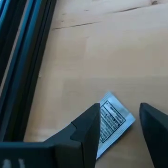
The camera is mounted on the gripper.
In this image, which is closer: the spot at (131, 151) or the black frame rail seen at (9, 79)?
The spot at (131, 151).

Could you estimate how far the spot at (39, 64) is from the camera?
Approximately 16 centimetres.

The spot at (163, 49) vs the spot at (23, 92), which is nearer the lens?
The spot at (163, 49).

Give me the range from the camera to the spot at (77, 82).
Approximately 13 centimetres.

